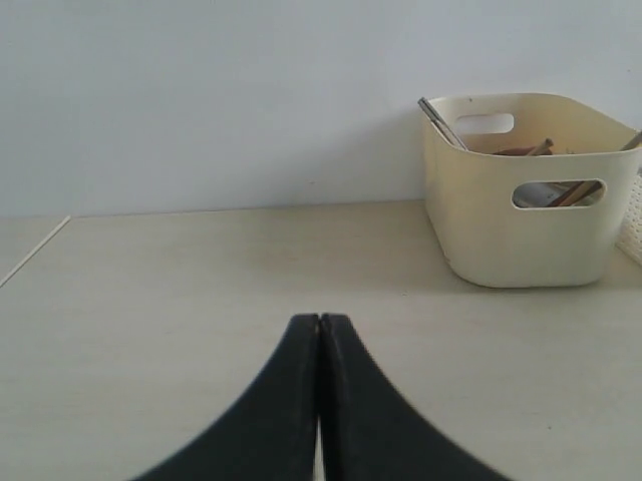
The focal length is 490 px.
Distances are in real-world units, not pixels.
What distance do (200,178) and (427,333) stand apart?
1.227 ft

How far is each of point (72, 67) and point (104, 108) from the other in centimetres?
5.6

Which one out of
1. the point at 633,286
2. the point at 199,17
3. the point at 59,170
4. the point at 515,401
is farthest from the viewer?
the point at 59,170

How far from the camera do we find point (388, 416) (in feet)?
0.244

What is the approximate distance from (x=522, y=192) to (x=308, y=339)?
0.457 metres

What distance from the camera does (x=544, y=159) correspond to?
41.0 centimetres

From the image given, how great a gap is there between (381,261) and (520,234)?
14.9 centimetres

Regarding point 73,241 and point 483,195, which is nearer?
point 483,195

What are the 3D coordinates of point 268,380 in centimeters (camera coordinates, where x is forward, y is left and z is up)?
(8.5, 0.9, -2.8)

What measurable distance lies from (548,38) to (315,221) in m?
0.353

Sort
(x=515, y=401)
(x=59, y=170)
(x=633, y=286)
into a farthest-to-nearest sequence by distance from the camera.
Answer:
(x=59, y=170) → (x=633, y=286) → (x=515, y=401)

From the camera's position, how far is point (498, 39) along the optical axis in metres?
0.586

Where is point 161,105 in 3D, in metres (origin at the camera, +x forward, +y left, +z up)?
(0.609, 0.194, 0.139)

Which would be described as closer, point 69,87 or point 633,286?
point 633,286

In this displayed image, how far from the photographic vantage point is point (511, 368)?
0.387 meters

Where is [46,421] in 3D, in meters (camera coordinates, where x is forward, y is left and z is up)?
(0.359, 0.196, -0.146)

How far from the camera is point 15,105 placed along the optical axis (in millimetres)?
605

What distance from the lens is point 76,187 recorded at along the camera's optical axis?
659 millimetres

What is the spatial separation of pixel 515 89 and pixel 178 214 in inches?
18.30

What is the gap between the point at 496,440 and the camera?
0.327 metres

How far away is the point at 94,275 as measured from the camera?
0.539m

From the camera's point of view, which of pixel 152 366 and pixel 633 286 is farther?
pixel 633 286

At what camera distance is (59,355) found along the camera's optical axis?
0.424 meters
